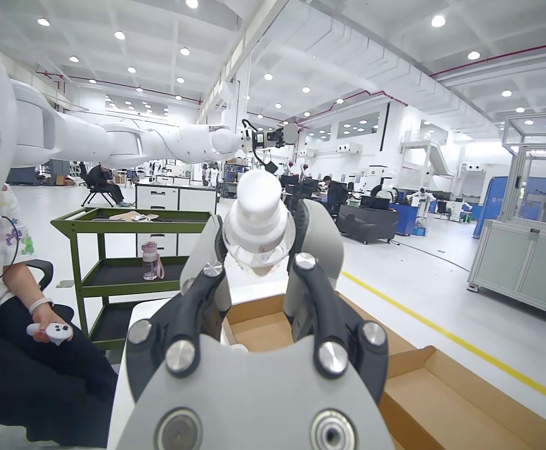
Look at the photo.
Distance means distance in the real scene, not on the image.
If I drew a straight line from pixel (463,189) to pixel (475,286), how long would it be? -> approx. 5.67 m
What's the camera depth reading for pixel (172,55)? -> approx. 5.01 m
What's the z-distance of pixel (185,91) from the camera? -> approx. 6.96 m
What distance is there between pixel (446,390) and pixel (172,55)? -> approx. 7.05 m
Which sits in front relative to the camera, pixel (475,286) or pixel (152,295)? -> pixel (152,295)
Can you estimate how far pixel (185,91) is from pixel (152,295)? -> approx. 7.79 m
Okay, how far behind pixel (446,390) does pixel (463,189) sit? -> approx. 5.61 m
